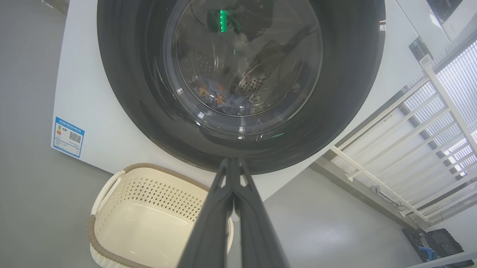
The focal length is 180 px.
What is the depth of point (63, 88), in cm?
35.2
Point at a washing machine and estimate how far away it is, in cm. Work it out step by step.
Position in the image: (272, 104)
Edge pixels: (55, 99), (387, 99)
Size in pixels = 387 - 55 = 332 px
Real size ≈ 70.6 cm
Depth = focal length * real size / size in pixels = 180 * 70.6 / 332 = 38.3 cm
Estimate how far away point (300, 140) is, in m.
0.379
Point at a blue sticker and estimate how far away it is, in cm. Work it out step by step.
Position in the image: (68, 133)
Edge pixels: (54, 131), (82, 143)
Size in pixels = sqrt((82 - 54)^2 + (143 - 131)^2) = 30 px
Real size ≈ 7.1 cm
Depth = focal length * real size / size in pixels = 180 * 7.1 / 30 = 42.6 cm
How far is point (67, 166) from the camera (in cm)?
44.8
